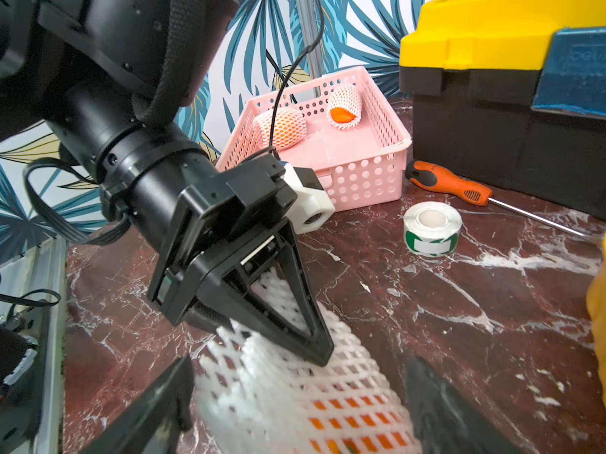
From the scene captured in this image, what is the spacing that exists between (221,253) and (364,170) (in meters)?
0.222

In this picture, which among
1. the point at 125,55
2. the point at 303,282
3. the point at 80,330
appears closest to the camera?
the point at 125,55

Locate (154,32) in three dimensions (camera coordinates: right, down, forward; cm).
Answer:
(-6.5, -7.9, 10.8)

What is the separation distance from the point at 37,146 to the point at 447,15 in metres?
0.662

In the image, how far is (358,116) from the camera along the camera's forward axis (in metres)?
0.486

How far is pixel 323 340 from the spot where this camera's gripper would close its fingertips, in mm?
54

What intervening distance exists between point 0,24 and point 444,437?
8.42 inches

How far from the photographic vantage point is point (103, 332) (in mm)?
310

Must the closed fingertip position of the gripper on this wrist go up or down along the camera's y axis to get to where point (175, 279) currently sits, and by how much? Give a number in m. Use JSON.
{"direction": "up", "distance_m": 0.025}

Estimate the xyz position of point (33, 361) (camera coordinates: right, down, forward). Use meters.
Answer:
(-0.314, 0.146, 0.290)

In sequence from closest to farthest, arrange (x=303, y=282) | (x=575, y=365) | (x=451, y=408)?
(x=451, y=408) < (x=303, y=282) < (x=575, y=365)

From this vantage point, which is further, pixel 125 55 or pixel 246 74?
pixel 246 74

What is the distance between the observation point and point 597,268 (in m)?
0.226

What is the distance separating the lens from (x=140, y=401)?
0.231ft

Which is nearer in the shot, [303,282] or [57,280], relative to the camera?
[303,282]

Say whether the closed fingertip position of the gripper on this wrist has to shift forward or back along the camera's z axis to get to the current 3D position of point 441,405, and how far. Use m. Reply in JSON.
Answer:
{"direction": "back", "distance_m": 0.021}

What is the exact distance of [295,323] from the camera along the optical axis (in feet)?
0.492

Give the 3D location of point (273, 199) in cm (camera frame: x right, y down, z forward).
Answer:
(-1.6, -1.4, 13.7)

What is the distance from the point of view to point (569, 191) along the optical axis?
25.9 cm

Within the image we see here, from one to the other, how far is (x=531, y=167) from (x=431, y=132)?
113 millimetres

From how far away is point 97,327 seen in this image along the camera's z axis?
0.319 metres

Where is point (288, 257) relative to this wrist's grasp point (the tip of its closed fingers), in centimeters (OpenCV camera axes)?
(-0.7, -3.3, 5.7)

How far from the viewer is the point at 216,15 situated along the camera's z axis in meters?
0.116

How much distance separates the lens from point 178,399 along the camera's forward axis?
8.5cm

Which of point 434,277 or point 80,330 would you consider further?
point 80,330

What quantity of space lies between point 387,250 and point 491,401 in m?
0.145

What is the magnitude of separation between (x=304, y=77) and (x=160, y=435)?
2.654ft
